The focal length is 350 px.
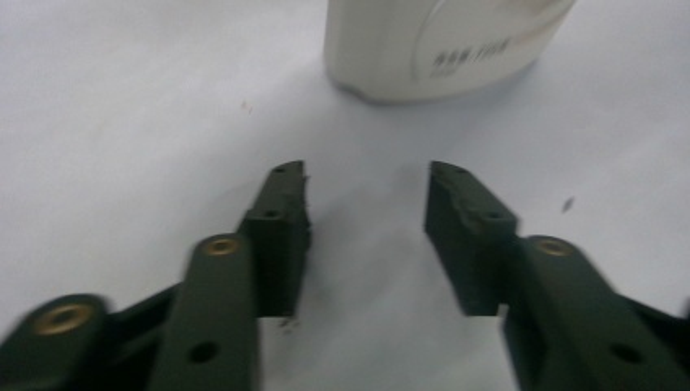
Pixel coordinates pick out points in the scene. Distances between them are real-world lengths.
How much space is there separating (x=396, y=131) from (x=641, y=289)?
0.316 ft

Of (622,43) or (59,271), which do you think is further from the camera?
(622,43)

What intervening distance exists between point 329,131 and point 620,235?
10.9cm

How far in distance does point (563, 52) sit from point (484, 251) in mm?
133

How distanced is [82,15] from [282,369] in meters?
0.179

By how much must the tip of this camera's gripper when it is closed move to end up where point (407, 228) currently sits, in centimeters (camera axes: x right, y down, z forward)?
(1.1, 0.9, 0.8)

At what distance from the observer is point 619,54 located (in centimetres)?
16.0

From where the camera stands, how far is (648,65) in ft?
0.515

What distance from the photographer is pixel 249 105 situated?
14.1 cm

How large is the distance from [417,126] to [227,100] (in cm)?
7.7

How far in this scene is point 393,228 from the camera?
0.119 m

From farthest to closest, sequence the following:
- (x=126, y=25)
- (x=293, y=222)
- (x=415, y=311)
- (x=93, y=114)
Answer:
(x=126, y=25)
(x=93, y=114)
(x=415, y=311)
(x=293, y=222)

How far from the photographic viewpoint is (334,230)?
118 mm

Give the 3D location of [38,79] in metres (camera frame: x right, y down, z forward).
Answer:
(-0.126, -0.048, 0.144)

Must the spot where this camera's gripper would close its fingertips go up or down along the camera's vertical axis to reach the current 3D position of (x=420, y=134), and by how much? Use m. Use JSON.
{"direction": "up", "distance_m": 0.026}

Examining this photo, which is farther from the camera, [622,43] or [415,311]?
[622,43]

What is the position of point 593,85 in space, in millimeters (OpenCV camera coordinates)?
(107, -47, 151)

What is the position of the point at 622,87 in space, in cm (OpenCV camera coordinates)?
(11.9, -4.7, 15.1)

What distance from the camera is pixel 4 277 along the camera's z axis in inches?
4.26

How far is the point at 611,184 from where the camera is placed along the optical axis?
0.129 metres

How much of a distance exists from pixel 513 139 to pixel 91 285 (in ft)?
0.507

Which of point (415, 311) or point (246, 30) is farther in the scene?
point (246, 30)

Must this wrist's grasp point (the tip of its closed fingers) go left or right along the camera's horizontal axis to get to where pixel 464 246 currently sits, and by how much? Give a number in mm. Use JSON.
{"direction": "right", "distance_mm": 17}

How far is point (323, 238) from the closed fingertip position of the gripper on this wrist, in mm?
22

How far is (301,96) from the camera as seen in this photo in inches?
5.65

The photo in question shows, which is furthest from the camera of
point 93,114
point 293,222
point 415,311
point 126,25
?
point 126,25

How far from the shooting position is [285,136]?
0.442 ft
